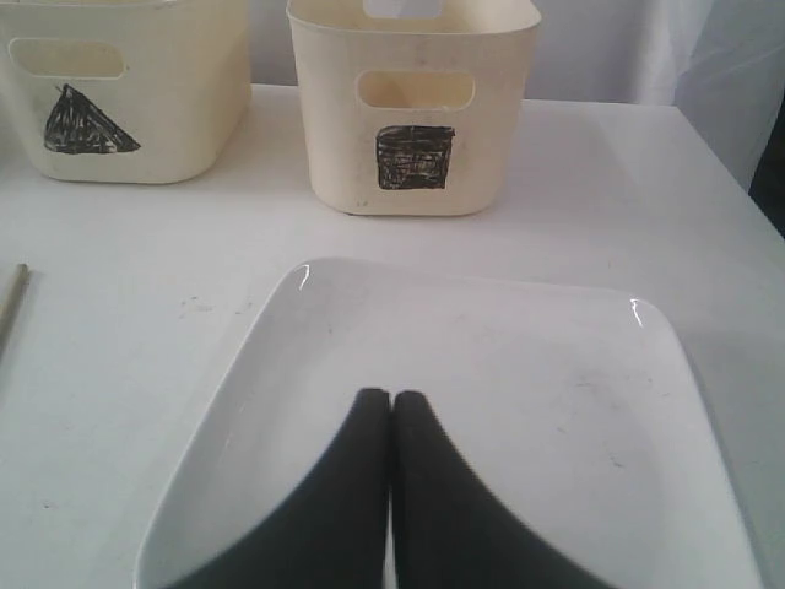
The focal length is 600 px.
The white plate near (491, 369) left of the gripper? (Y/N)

N

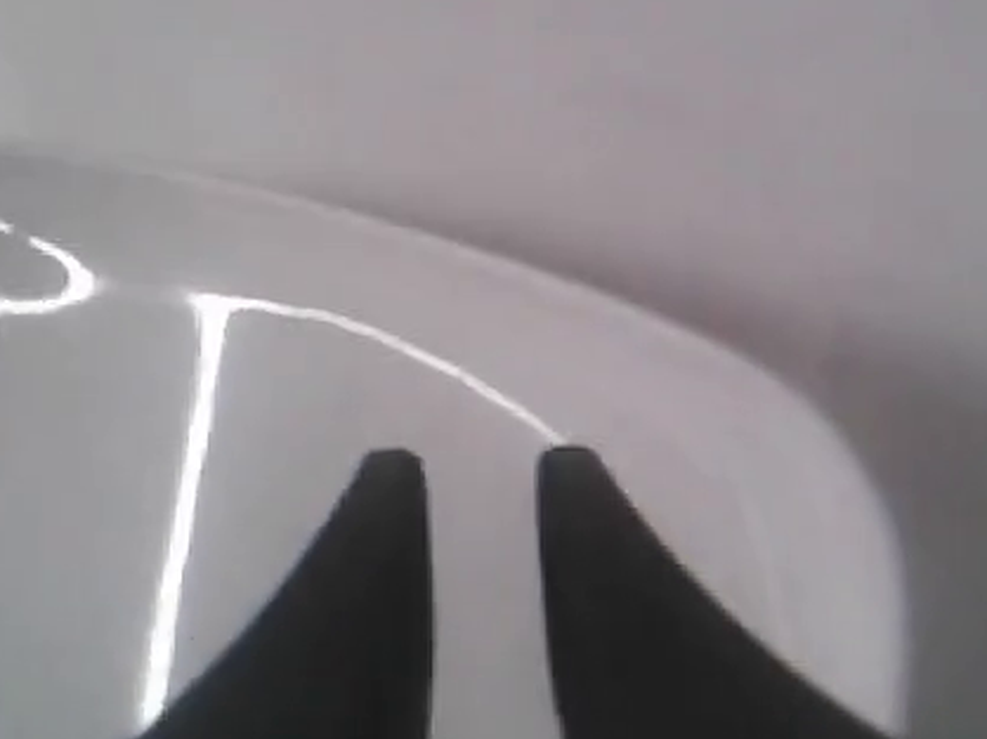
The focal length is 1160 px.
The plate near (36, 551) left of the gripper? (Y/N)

Y

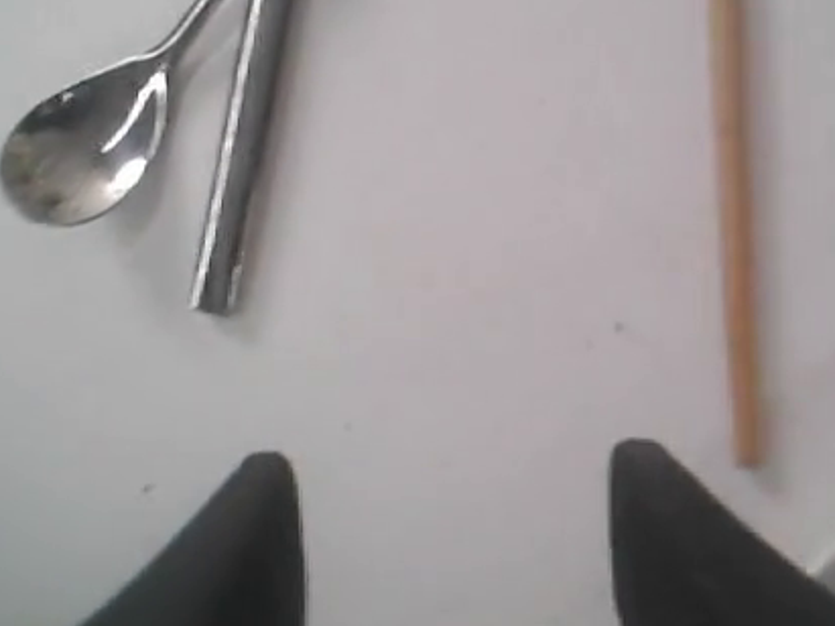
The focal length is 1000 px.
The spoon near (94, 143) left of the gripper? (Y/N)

Y

